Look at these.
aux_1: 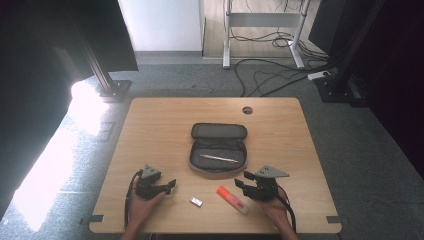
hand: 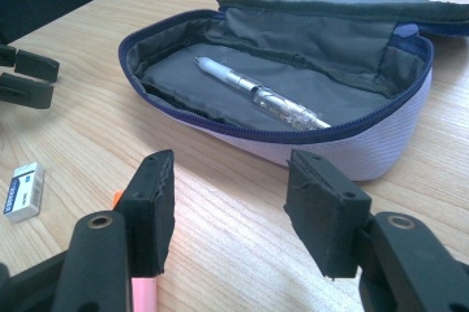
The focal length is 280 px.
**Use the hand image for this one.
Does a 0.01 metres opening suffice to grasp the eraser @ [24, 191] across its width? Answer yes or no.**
no

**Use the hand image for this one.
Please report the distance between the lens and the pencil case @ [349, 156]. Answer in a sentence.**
It's roughly 0.140 metres from the lens.

